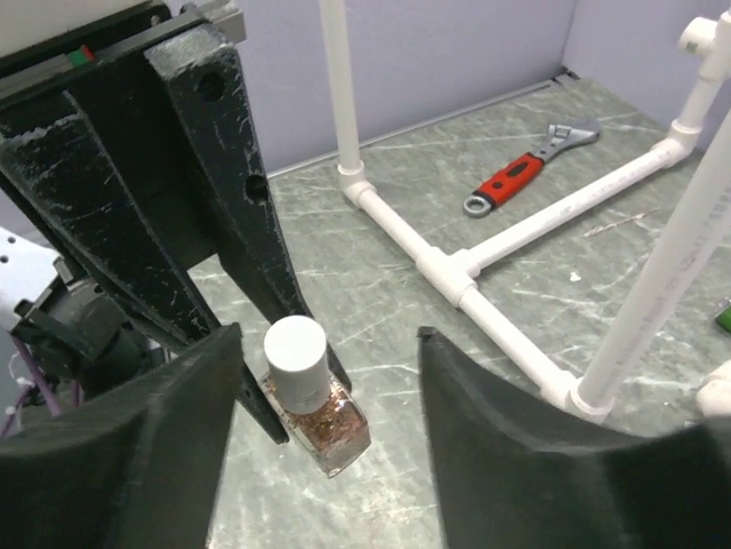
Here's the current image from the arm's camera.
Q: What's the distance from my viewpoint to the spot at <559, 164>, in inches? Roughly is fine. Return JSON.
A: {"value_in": 26}
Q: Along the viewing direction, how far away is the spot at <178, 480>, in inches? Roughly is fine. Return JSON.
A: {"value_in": 4}
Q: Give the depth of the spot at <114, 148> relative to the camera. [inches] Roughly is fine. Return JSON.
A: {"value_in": 5}
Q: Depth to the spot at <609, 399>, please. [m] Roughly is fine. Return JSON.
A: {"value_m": 0.39}
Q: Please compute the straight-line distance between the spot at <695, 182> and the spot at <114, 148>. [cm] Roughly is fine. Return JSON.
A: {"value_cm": 25}
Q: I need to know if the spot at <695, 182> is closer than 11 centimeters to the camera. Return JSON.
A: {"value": false}
